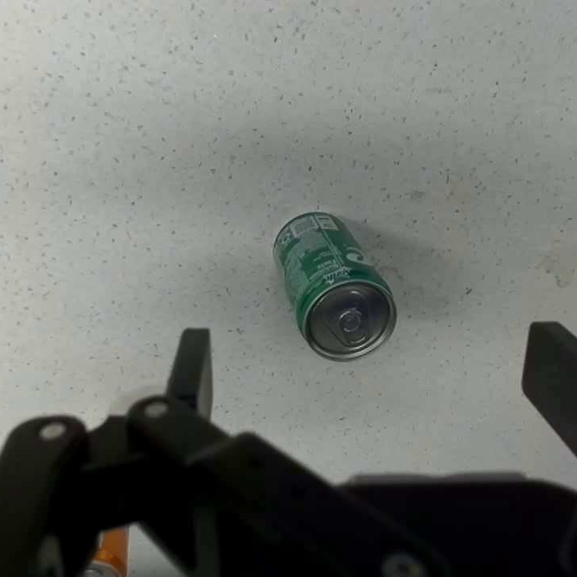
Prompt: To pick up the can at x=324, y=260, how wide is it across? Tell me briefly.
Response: 5.1 centimeters, roughly.

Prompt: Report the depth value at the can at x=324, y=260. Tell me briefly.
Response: Estimated at 33.9 centimeters.

